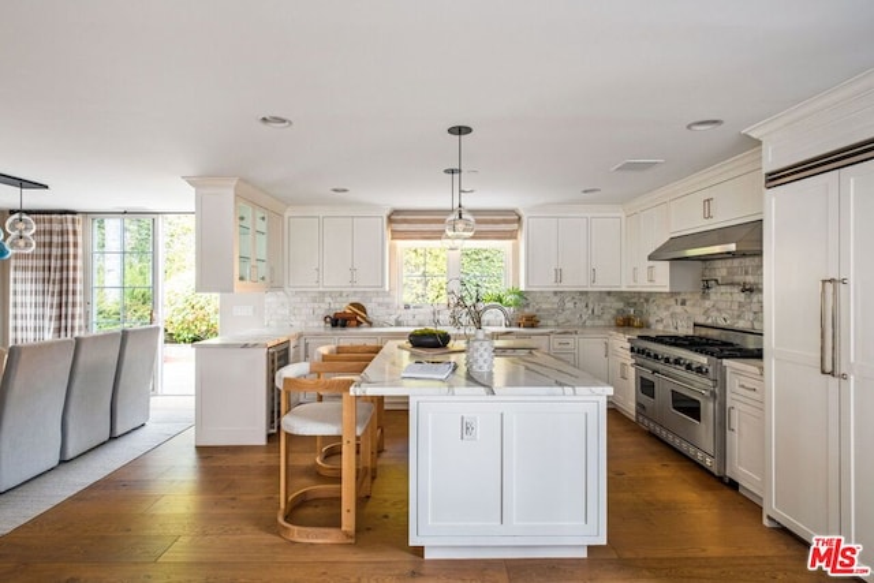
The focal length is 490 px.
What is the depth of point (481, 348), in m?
2.746
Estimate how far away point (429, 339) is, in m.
3.750
